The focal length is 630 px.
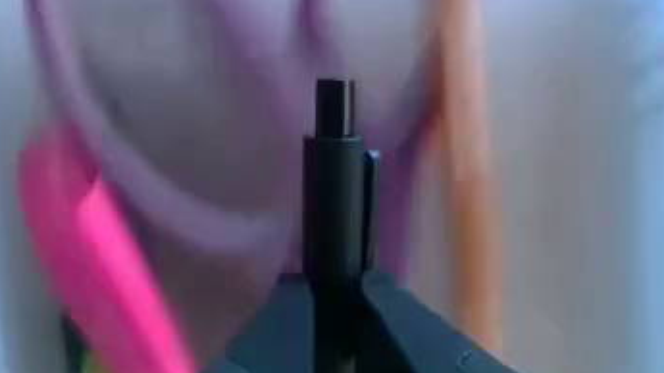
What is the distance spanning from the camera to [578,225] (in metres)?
0.171

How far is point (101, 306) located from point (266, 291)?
3.7 centimetres

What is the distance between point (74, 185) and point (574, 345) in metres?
0.133

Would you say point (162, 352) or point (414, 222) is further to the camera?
point (414, 222)

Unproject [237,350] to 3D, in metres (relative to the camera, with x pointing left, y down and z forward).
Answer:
(0.011, 0.020, 0.074)

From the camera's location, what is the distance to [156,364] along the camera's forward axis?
0.124 m

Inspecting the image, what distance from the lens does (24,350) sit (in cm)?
12.9

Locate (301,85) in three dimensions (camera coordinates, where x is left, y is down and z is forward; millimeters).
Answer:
(7, -23, 142)

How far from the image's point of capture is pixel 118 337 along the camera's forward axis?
123 mm

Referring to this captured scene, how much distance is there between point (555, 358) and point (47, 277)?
5.06 inches

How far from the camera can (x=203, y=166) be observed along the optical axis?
13.7 cm

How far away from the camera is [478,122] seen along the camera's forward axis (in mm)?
158

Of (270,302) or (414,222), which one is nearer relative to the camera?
(270,302)

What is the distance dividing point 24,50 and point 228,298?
6.9 centimetres

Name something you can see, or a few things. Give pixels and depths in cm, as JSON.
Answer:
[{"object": "black pen", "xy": [335, 172], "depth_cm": 9.9}]

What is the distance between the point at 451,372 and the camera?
7.0 centimetres

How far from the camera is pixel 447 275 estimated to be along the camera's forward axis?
0.157 metres

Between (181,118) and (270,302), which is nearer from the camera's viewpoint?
(270,302)
